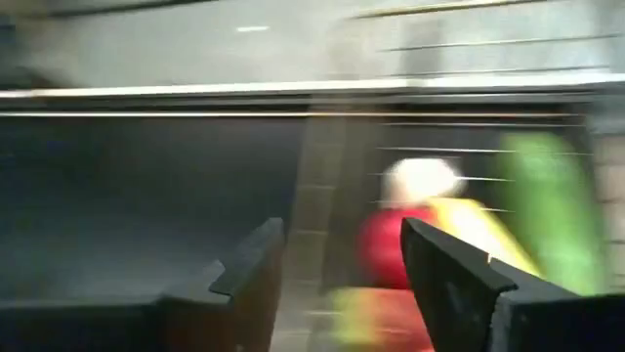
For this photo, is the blurred cucumber @ (552, 206) or the spot at (182, 180) closer to the camera?
the blurred cucumber @ (552, 206)

So how far away from us is the spot at (584, 155) in this picture?
26.9cm

Between the spot at (584, 155) and the blurred cucumber @ (552, 206), how far is it?
6.9cm

Measured from the camera, is the spot at (593, 320) farther than the spot at (303, 90)?
no

what is distance of the spot at (235, 92) to the camera
38.5cm

I'd like to know the distance between the spot at (250, 196) and the spot at (303, 90).
13.5cm

Camera distance of the spot at (250, 196)?
35.8cm

Is it more than 17cm from the camera to the spot at (448, 203)?
yes

